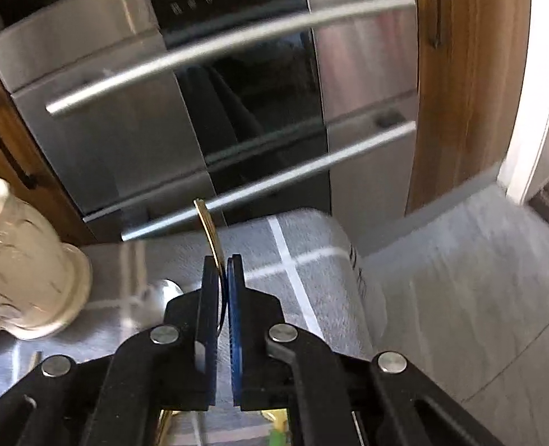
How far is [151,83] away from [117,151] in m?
0.104

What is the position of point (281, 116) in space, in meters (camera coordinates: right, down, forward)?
(0.012, -0.152, 0.482)

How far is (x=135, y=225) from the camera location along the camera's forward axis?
480mm

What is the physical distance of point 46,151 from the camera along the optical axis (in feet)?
1.210

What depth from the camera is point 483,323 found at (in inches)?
26.53

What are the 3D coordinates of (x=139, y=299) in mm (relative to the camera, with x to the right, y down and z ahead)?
(-105, 63, 257)

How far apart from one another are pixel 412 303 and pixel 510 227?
1.286ft

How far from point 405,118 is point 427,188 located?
23.9cm

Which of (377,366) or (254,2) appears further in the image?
(254,2)

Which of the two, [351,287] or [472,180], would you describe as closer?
[351,287]

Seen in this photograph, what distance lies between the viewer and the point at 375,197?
68.7cm

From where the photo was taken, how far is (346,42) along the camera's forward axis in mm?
437

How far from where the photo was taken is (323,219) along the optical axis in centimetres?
29.0

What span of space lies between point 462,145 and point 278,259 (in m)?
0.665

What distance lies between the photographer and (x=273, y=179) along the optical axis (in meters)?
0.488

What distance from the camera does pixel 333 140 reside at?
545 millimetres

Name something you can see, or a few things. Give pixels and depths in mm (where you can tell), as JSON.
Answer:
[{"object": "gold fork", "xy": [210, 234]}, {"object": "steel oven", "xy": [212, 86], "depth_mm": 409}]

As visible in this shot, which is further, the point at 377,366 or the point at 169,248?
the point at 169,248
